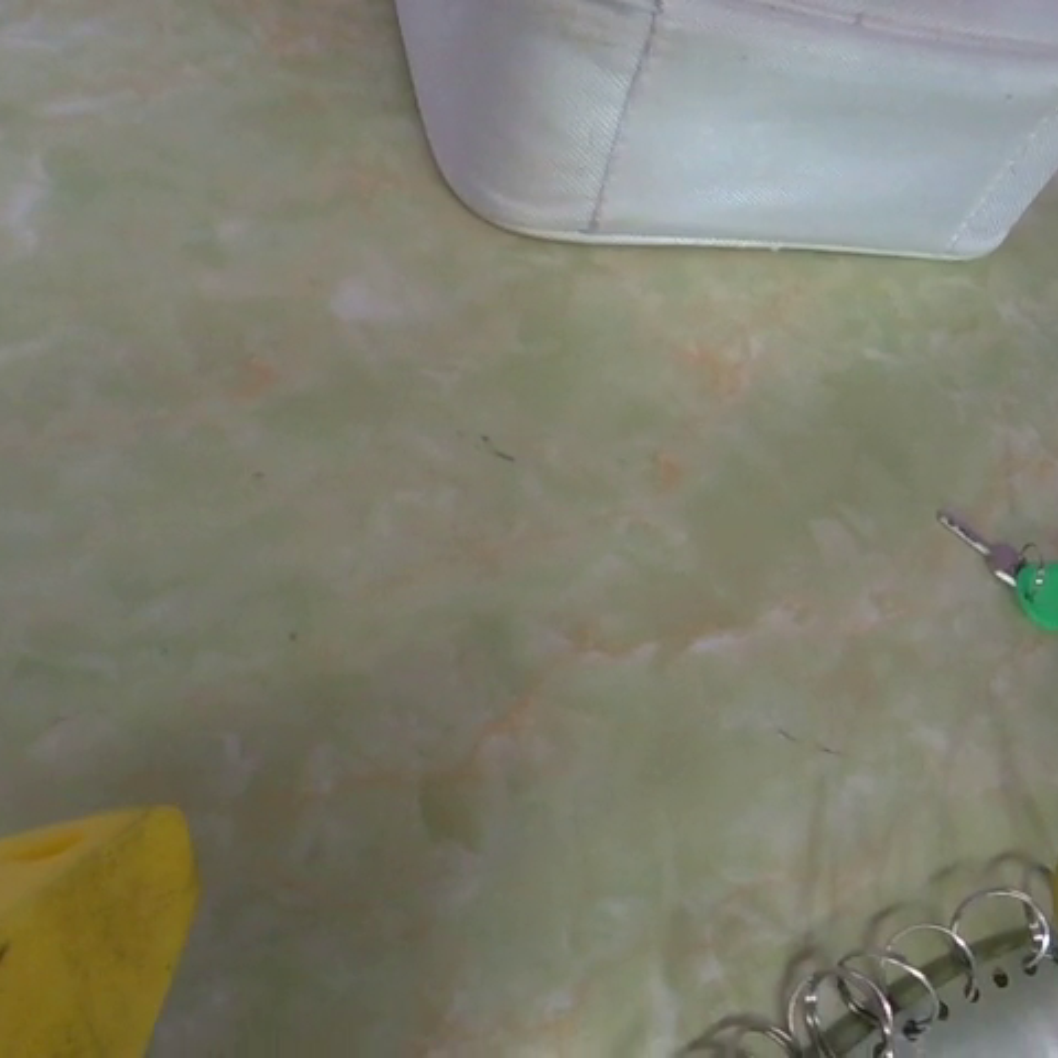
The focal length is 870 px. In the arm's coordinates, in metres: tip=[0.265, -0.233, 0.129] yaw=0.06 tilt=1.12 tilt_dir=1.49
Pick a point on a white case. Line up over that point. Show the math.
White case: at (873, 126)
Where the gripper would land: (477, 945)
Offset right in the image ≈ 0.099 m
Offset up in the image ≈ 0.246 m
Image right, in the arm's axes = (cos(yaw), sin(yaw)) = (cos(0.06), sin(0.06)) = (0.998, 0.060)
Image up, in the arm's axes = (-sin(yaw), cos(yaw)) = (-0.060, 0.998)
Move = offset right × image right + offset up × image up = 0.099 × (0.998, 0.060) + 0.246 × (-0.060, 0.998) = (0.084, 0.251) m
Goal = tip + move = (0.265, -0.233) + (0.084, 0.251) = (0.349, 0.018) m
Length of the move = √(0.084² + 0.251²) = 0.265 m
Lined up to begin with (within 0.02 m)? 0.265 ≥ 0.02, so no
